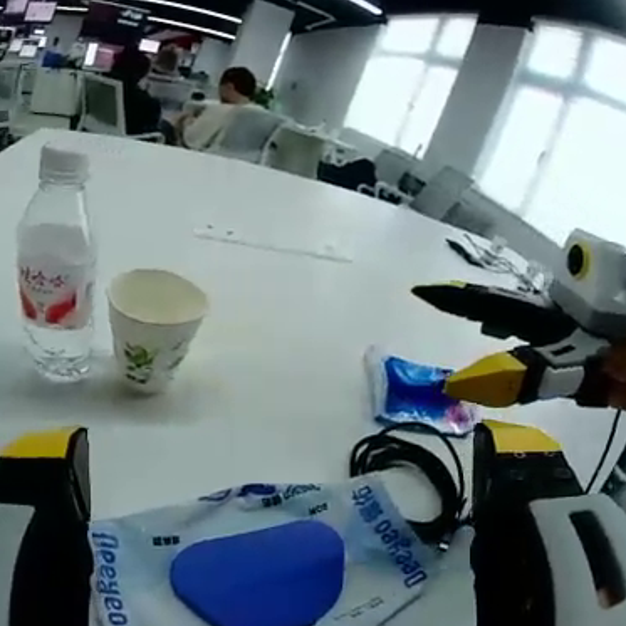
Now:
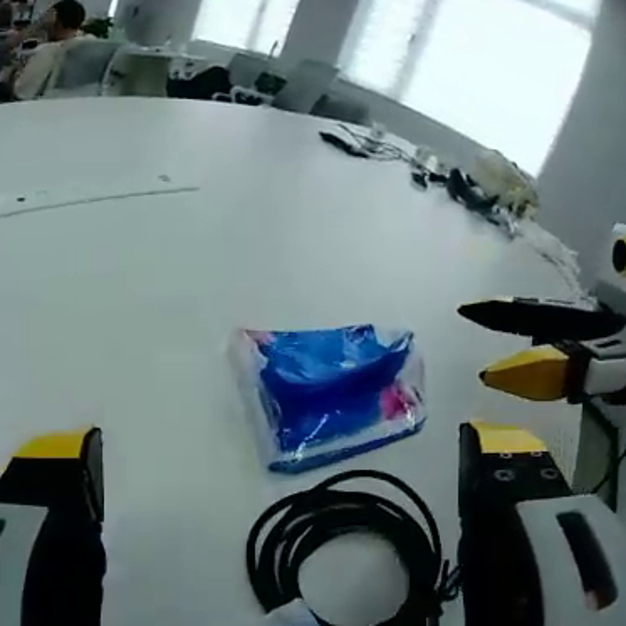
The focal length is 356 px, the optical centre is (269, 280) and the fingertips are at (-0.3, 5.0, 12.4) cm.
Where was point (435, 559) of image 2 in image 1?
[458, 498]
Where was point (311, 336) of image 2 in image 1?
[414, 364]
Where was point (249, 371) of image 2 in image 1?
[374, 366]
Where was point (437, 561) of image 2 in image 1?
[459, 500]
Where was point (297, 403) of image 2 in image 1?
[400, 391]
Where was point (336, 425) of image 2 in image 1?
[418, 412]
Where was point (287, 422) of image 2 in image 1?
[392, 399]
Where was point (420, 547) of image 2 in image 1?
[449, 488]
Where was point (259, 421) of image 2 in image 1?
[376, 393]
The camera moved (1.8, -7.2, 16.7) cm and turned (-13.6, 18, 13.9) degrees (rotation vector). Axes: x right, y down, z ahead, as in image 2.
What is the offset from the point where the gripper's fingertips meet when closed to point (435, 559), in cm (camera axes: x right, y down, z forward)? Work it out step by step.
Match in image 1: (458, 498)
Lens distortion: too large to triangulate
Estimated depth ≈ 14.4 cm
Right of the camera ≈ 9.8 cm
Down from the camera ≈ 16.5 cm
Offset = (right, down, depth) − fingertips = (9.8, 16.5, 14.4) − (-0.3, 5.0, 12.4) = (10.1, 11.5, 2.0) cm
Would the fingertips close on that exact spot? no
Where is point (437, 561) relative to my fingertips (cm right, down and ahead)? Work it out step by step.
Match in image 1: (459, 500)
Lens distortion: too large to triangulate
Estimated depth ≈ 14.3 cm
Right of the camera ≈ 9.9 cm
Down from the camera ≈ 16.6 cm
Offset = (right, down, depth) − fingertips = (9.9, 16.6, 14.3) − (-0.3, 5.0, 12.4) = (10.2, 11.6, 1.9) cm
Would the fingertips close on that exact spot? no
